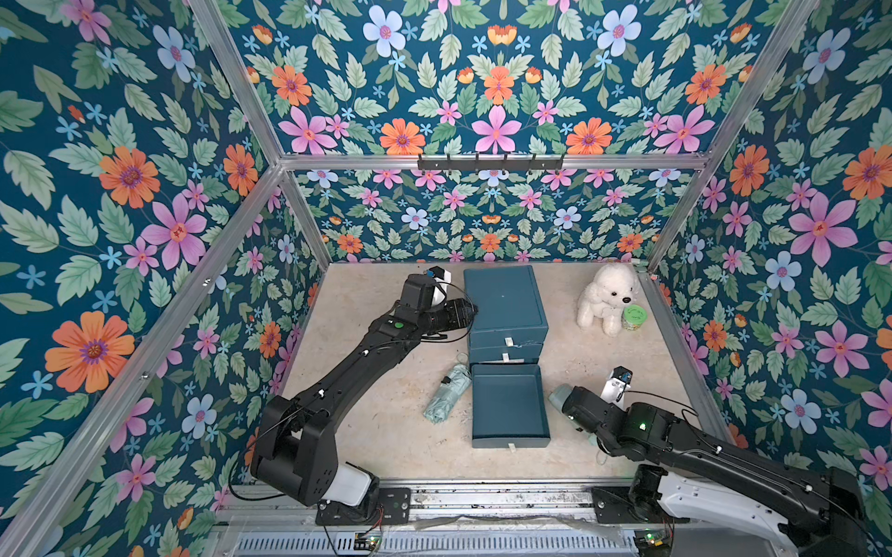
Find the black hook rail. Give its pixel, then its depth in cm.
(505, 165), 93.6 cm
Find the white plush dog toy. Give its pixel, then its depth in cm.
(614, 287), 92.5 cm
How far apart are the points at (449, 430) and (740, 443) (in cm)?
74.5
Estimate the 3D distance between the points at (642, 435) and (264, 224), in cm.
100.4
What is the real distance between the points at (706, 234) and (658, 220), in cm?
16.8
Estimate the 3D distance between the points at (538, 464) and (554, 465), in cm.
4.0
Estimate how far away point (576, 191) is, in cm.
104.6
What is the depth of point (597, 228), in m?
1.156
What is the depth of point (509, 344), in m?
0.800
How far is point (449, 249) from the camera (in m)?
1.215
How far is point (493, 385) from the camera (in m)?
0.921
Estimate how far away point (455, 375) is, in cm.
89.8
